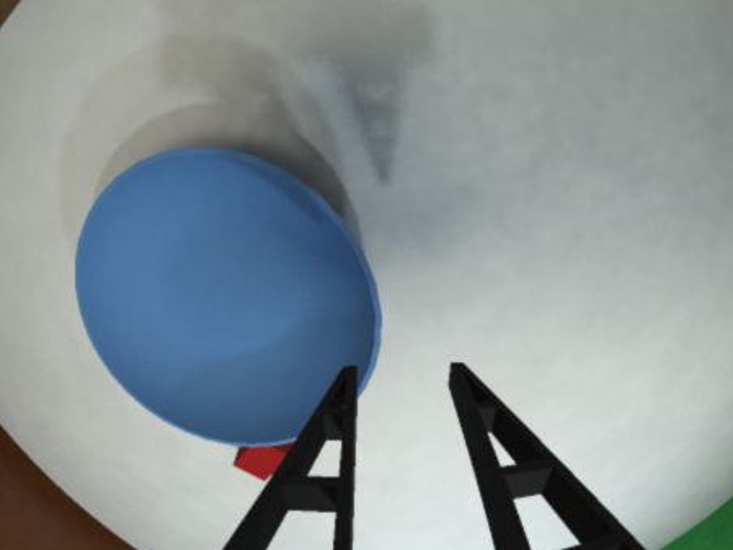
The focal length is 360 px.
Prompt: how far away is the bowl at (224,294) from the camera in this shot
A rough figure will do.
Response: In this image, the depth of the bowl at (224,294) is roughly 194mm.

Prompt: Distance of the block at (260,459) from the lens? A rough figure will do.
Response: The distance between the lens and the block at (260,459) is 228mm.

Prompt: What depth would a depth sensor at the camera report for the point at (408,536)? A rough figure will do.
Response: The depth of the point at (408,536) is 302mm.

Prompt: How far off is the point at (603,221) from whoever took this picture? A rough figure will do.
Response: From the lens, the point at (603,221) is about 185mm away.

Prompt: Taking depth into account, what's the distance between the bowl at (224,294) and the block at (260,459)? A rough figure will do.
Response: As the crow flies, the bowl at (224,294) to the block at (260,459) is 125mm.

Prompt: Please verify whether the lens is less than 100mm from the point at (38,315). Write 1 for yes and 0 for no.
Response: 0

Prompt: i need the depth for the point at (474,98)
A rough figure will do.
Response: The point at (474,98) appears at a camera distance of 161mm.

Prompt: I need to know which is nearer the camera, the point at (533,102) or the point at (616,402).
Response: Of the point at (616,402) and the point at (533,102), the one nearer the lens is the point at (533,102).

